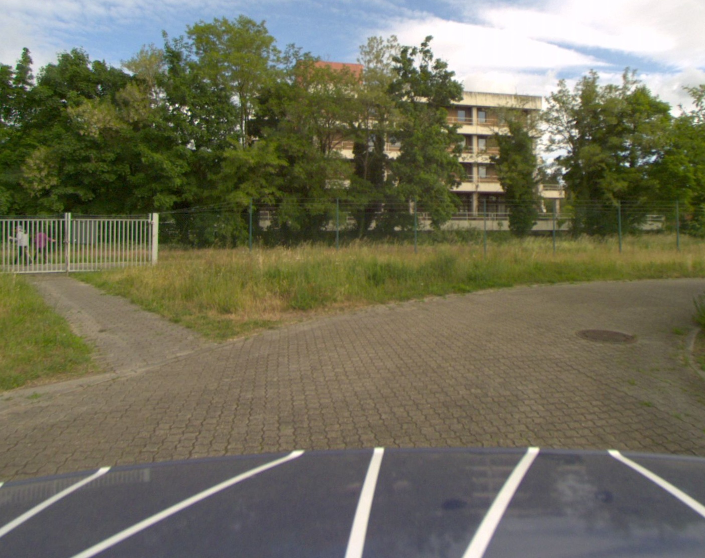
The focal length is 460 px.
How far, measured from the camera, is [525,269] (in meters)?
13.5

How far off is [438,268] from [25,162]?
25539mm

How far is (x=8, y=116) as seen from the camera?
28.7 metres

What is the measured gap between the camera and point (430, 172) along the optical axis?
27.2m

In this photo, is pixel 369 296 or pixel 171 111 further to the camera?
pixel 171 111

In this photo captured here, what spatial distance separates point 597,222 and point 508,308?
28.6 m

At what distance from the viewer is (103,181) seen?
2444cm

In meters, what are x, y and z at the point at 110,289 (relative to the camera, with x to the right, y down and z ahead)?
(-6.04, 0.19, 12.03)

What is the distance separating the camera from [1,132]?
25231 mm

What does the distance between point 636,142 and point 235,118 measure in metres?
25.5

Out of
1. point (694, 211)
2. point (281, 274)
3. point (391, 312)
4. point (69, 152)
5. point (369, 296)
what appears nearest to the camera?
point (694, 211)

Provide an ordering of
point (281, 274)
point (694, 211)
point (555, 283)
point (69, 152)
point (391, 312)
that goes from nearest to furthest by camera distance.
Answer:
1. point (694, 211)
2. point (391, 312)
3. point (281, 274)
4. point (555, 283)
5. point (69, 152)

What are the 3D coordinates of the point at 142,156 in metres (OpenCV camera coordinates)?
(-11.03, -6.55, 24.31)

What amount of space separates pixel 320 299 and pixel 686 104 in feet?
22.0

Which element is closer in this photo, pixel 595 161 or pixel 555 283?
pixel 555 283

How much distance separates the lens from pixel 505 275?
12258mm

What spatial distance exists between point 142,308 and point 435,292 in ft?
19.8

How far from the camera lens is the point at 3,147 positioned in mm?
28027

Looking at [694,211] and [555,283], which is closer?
[694,211]

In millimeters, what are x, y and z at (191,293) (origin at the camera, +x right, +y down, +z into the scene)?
(-3226, 247, 9608)

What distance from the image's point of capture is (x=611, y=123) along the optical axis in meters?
28.7

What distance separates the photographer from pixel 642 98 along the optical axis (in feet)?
97.1

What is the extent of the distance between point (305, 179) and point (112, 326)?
712 inches
